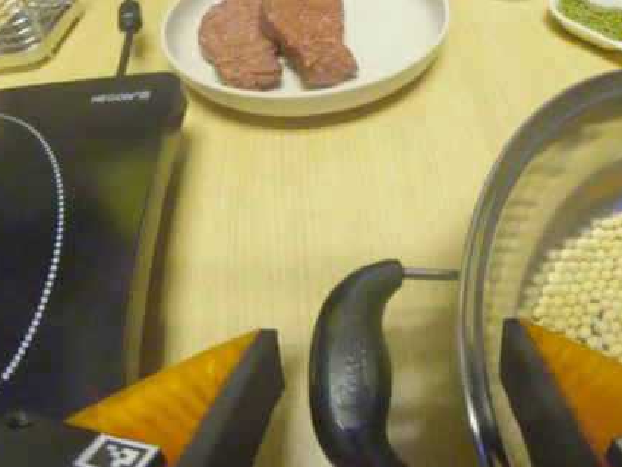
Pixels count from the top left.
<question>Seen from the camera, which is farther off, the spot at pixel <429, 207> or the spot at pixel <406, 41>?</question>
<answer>the spot at pixel <406, 41></answer>
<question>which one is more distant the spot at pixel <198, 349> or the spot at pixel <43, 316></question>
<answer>the spot at pixel <198, 349></answer>
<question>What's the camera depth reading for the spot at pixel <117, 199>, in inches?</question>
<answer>7.4 inches</answer>
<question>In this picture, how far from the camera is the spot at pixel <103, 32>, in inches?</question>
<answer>13.8 inches</answer>
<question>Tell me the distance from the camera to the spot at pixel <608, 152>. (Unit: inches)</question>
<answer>7.1 inches</answer>
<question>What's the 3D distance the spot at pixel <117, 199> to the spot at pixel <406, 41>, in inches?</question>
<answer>8.8 inches</answer>
